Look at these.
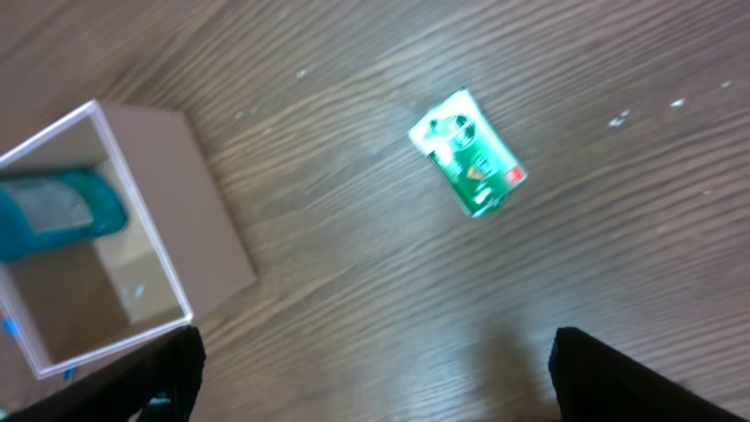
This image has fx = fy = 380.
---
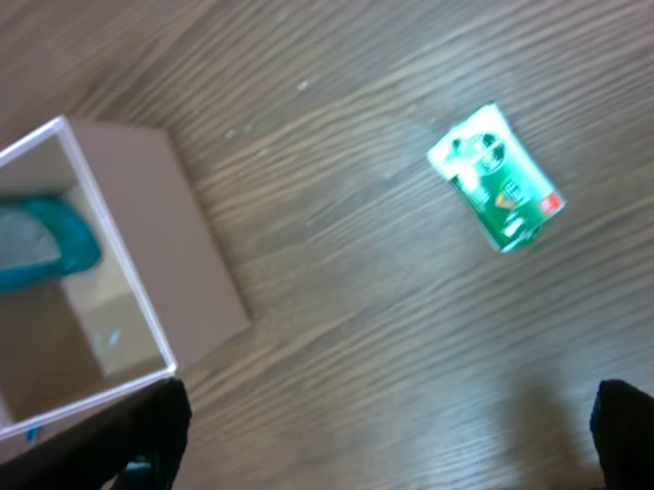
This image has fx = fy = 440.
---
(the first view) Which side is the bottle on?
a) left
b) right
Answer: a)
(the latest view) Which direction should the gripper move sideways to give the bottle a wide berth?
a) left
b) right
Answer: b)
